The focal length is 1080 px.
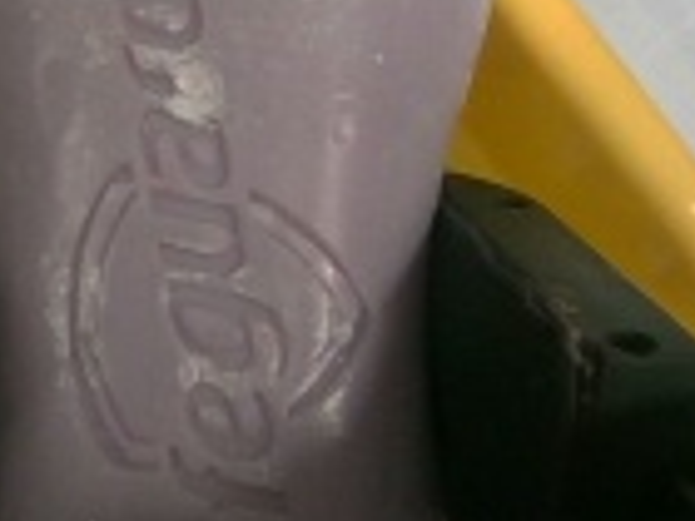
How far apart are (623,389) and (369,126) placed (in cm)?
2.6

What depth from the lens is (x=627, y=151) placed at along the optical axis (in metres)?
0.110

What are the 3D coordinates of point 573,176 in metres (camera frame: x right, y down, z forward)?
(0.022, -0.009, 0.117)

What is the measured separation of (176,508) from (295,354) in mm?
14

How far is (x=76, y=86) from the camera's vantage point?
0.078m

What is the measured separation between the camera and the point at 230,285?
80 millimetres

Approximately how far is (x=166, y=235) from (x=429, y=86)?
24 mm

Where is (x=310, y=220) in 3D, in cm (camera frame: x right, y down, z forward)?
(-0.3, -0.3, 8.2)

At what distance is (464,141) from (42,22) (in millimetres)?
55

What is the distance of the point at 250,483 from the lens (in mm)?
79

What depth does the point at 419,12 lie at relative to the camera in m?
0.086

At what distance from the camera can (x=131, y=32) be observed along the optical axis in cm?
7.8

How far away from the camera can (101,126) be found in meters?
0.078

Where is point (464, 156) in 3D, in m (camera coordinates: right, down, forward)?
(0.012, -0.011, 0.122)

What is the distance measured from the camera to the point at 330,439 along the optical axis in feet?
0.267

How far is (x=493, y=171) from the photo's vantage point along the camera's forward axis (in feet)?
0.396
